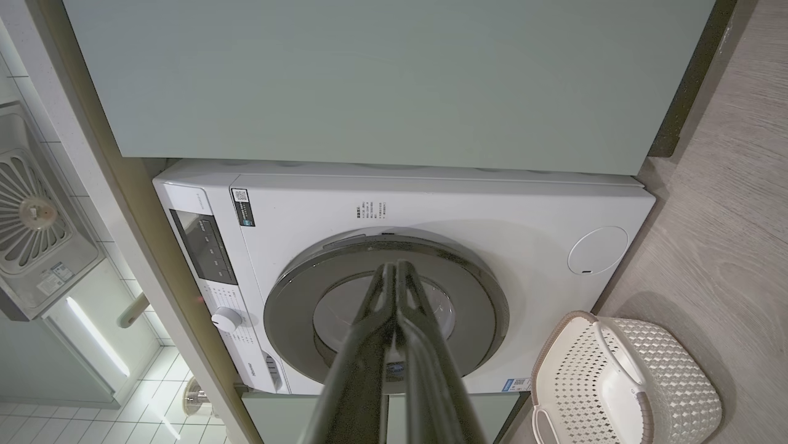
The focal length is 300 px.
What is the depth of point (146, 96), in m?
0.386
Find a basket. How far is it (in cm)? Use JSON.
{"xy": [671, 383], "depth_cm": 38.8}
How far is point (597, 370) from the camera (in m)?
0.611
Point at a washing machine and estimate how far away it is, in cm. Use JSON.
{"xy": [468, 203], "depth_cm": 47.4}
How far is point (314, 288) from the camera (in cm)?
53.8
